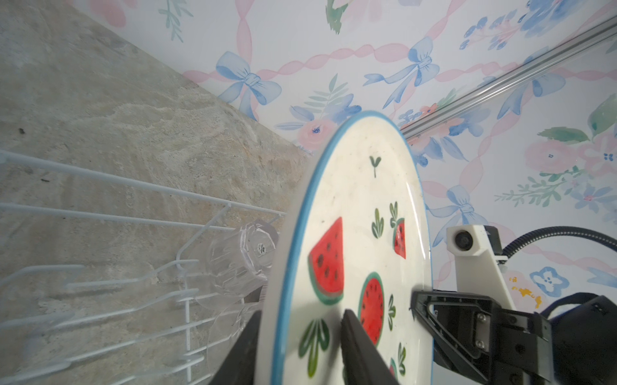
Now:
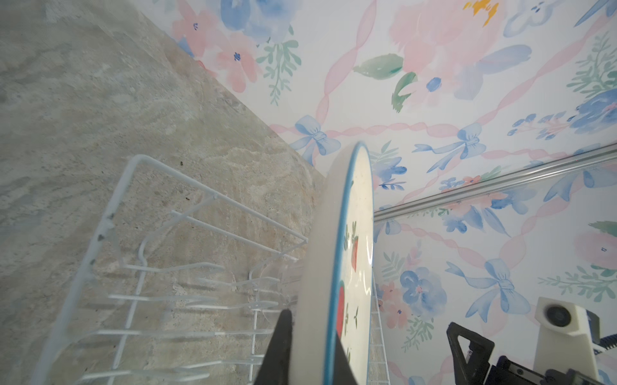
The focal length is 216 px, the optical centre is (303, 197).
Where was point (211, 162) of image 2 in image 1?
[85, 125]
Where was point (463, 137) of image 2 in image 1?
[414, 58]
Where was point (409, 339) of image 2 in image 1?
hidden
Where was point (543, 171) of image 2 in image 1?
[496, 86]
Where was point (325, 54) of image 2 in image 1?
out of view
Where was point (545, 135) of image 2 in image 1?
[497, 43]
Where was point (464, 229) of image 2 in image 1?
[425, 163]
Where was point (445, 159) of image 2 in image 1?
[399, 89]
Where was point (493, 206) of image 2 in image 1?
[450, 133]
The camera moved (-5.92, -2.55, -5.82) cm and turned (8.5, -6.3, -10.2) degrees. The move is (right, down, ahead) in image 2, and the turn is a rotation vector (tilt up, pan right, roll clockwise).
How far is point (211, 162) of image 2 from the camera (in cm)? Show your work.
In image 1: (85, 125)
Lens distortion: small
With the camera's turn undone = (85, 125) rotated by (-8.5, 6.3, 10.2) degrees = (147, 134)
Disparity in x = 147 − 211 = -64 px
Pixels from centre = 147 − 303 = -156 px
Depth = (focal length × move right − pixels from centre × move ahead) / disparity = (216 × (-5.92) − (-156) × (-5.82)) / (-64) = (-1278.72 − 907.92) / (-64) = -2186.64 / (-64) = 34.2 cm
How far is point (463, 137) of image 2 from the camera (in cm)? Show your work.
In image 1: (414, 58)
Lens distortion: small, but non-square pixels can throw off triangulation
Estimated depth ≈ 55.9 cm
